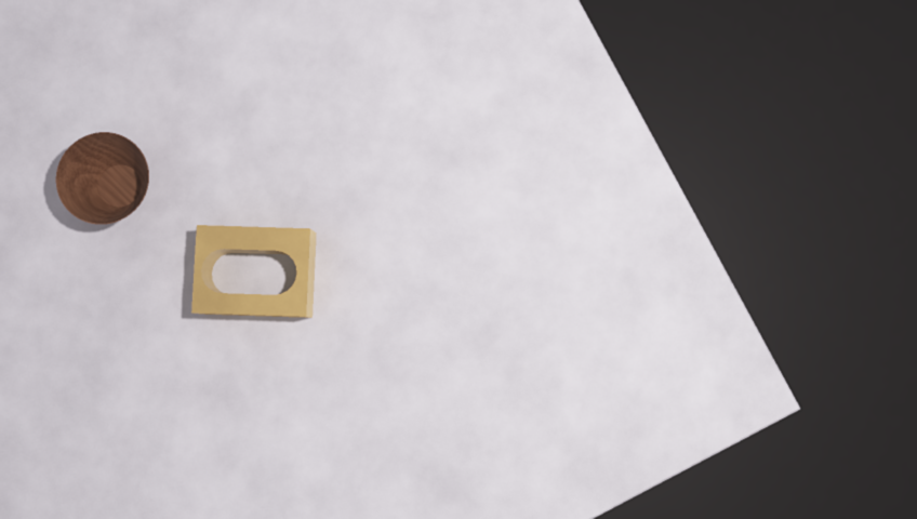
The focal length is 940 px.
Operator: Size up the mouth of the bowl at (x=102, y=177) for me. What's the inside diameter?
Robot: Roughly 8.4cm
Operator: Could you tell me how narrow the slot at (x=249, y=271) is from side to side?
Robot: Roughly 4.1cm
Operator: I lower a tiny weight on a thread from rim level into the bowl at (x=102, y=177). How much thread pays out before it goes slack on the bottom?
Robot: Roughly 4.3cm
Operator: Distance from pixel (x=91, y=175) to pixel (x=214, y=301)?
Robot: Roughly 17.7cm
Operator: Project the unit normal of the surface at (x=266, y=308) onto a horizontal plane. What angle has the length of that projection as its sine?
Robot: Roughly 0 degrees
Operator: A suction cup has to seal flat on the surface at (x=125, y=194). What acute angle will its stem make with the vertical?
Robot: Roughly 0 degrees
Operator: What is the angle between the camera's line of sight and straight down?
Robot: Roughly 5 degrees
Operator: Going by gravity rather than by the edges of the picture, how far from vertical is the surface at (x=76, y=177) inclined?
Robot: Roughly 27 degrees
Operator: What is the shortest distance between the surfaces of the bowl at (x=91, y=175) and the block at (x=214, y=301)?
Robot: Roughly 5.2cm
